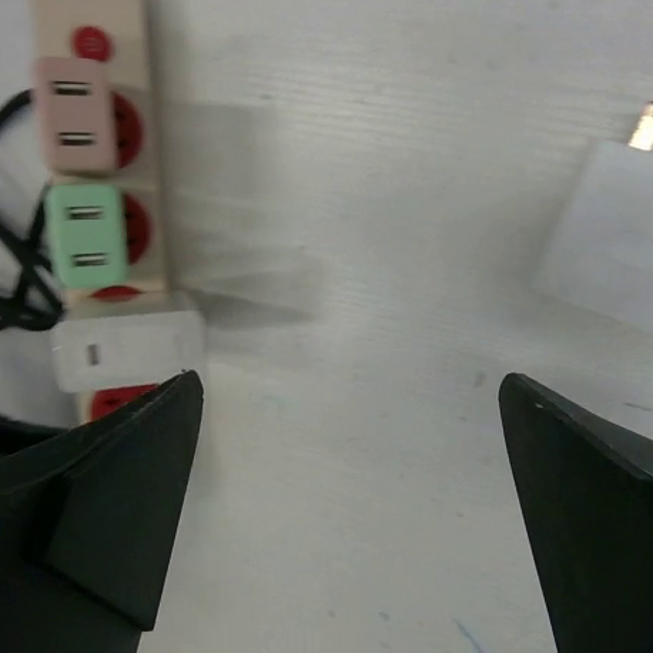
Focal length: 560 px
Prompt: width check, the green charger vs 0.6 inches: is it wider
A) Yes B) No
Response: A

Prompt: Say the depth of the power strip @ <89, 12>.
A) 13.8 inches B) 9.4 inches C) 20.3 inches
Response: B

